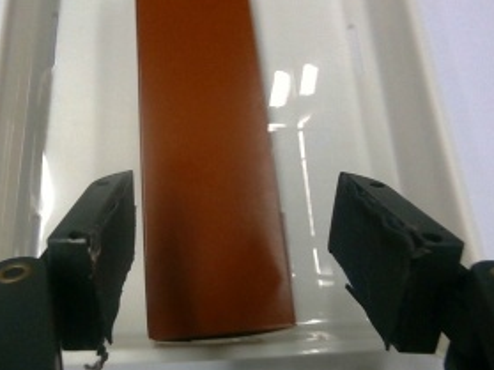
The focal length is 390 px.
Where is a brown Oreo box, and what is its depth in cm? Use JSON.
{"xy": [216, 259], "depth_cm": 12.9}
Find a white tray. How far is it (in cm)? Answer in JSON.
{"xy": [356, 124], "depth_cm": 21.3}
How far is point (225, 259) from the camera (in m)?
0.130
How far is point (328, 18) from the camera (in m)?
0.234
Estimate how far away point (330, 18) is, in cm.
23.4
